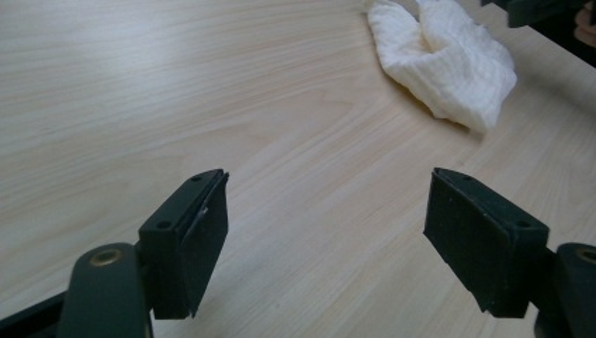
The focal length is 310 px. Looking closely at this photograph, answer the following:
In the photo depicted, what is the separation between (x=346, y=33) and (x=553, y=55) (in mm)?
331

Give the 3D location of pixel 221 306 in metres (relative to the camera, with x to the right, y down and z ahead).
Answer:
(-0.034, 0.060, 0.133)

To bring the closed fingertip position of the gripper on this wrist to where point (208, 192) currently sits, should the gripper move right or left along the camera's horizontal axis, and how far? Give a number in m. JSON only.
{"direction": "left", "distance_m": 0.035}

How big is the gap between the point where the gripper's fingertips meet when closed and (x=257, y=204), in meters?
0.062

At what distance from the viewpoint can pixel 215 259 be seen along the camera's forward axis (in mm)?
89

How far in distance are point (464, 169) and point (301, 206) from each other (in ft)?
0.449

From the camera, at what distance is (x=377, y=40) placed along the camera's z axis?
29.8 centimetres

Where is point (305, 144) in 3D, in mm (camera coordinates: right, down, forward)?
(5, -16, 201)

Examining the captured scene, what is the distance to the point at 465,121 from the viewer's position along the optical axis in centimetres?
24.5

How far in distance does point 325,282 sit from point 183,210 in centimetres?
9.9

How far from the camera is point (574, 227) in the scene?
22.4 centimetres

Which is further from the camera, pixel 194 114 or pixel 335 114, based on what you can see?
pixel 335 114

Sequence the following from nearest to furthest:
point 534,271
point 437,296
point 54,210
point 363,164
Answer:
point 534,271 < point 54,210 < point 437,296 < point 363,164

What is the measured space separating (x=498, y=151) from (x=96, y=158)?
0.289m

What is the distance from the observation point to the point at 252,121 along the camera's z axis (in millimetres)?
199

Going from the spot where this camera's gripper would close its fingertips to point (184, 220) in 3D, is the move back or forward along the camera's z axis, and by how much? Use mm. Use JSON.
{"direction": "back", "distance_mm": 42}

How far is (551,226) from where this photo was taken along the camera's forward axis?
0.716 ft

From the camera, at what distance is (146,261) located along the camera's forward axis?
0.067m

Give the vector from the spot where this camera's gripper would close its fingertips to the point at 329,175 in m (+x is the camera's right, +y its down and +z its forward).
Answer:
(0.010, -0.004, 0.078)

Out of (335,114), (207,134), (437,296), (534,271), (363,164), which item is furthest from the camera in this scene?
(335,114)

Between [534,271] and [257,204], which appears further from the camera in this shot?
[257,204]

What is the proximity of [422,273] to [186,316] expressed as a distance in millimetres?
138

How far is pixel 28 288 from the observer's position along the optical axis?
0.118 meters

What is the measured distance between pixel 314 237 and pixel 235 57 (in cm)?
15.1

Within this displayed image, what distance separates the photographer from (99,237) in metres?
0.135

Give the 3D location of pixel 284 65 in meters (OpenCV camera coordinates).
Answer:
(-0.011, -0.083, 0.243)
